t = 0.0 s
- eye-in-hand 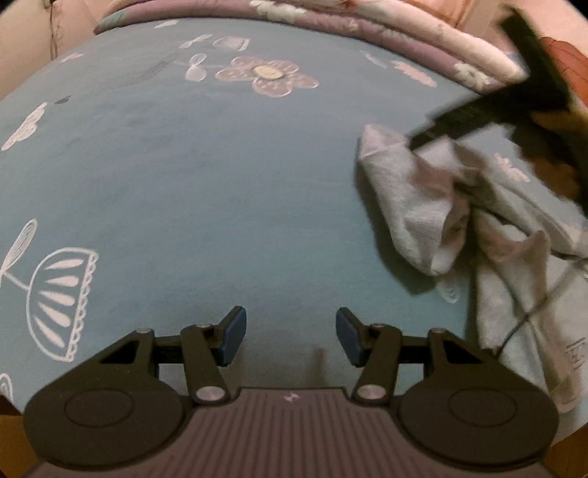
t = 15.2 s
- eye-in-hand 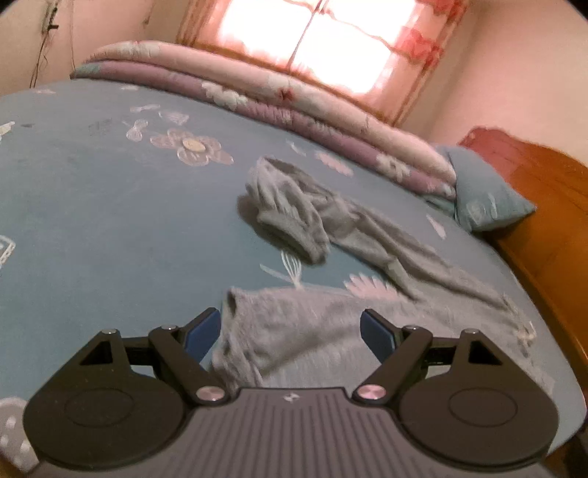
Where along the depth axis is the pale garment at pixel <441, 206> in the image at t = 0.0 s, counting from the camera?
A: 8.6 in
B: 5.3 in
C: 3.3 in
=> A: 8.6 in
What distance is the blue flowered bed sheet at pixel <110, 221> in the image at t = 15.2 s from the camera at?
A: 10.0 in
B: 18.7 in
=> A: 10.0 in
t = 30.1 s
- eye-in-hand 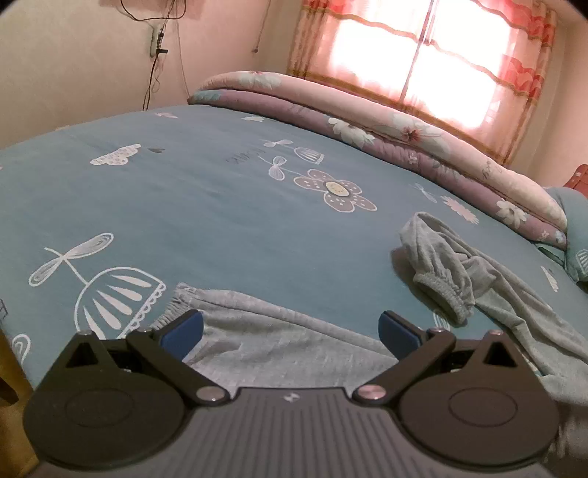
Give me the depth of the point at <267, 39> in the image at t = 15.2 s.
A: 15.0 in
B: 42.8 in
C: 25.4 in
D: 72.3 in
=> D: 72.3 in
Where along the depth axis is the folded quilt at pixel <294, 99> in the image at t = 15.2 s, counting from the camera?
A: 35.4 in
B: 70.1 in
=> A: 35.4 in
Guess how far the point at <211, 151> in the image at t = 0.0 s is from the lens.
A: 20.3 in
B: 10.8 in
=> B: 10.8 in
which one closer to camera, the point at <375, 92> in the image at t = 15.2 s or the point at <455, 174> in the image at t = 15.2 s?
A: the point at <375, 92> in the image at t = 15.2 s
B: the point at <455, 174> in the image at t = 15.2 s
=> B: the point at <455, 174> in the image at t = 15.2 s
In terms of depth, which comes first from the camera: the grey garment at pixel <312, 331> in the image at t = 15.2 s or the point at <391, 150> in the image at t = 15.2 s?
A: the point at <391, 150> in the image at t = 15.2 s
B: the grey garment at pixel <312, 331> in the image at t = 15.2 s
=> B: the grey garment at pixel <312, 331> in the image at t = 15.2 s
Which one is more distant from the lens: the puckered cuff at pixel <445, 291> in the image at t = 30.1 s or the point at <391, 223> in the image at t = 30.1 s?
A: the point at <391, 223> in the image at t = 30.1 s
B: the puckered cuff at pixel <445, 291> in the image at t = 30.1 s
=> A: the point at <391, 223> in the image at t = 30.1 s
